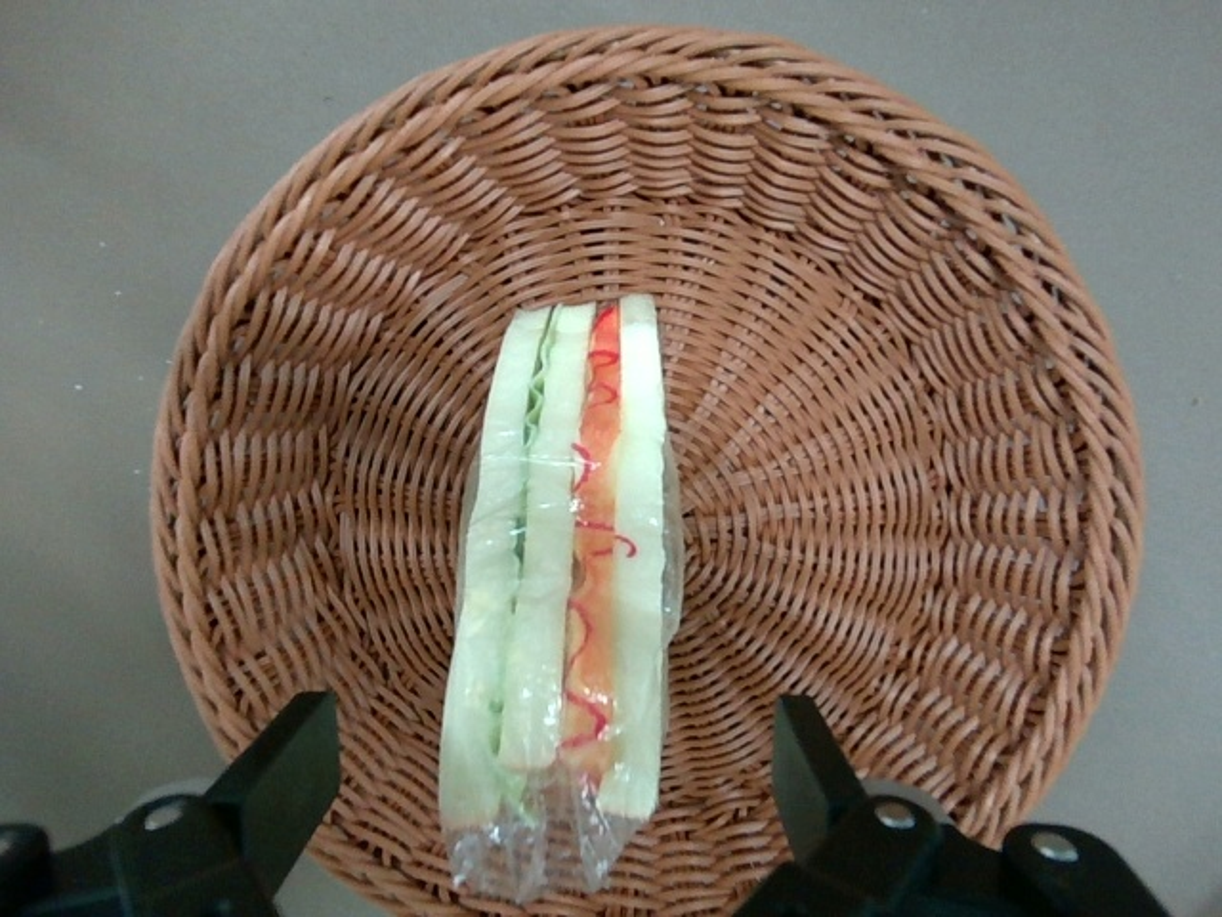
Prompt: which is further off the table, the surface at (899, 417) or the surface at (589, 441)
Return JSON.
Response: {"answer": "surface at (589, 441)"}

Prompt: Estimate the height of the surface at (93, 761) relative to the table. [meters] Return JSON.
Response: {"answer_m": 0.000}

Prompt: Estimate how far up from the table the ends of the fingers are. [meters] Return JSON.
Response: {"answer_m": 0.116}

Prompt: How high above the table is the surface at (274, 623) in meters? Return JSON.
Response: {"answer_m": 0.034}

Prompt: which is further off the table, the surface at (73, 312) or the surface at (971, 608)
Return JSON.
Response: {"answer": "surface at (971, 608)"}

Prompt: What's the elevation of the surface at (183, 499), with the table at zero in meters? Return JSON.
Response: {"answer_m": 0.054}

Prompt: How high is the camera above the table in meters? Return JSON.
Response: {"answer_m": 0.268}

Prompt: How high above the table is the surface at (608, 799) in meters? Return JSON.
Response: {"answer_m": 0.127}

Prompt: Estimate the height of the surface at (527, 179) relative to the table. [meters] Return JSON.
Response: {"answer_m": 0.026}

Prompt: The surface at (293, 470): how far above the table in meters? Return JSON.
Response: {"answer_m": 0.023}

